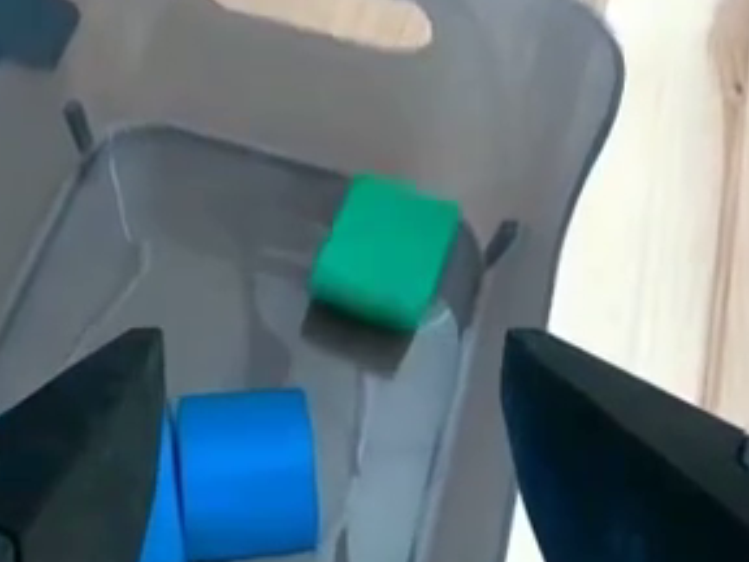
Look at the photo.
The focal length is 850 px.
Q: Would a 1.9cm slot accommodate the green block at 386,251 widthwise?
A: No.
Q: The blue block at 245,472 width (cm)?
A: 3.0cm.
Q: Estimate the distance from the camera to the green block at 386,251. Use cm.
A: 21.0cm.
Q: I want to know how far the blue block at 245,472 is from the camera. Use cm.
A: 18.2cm.
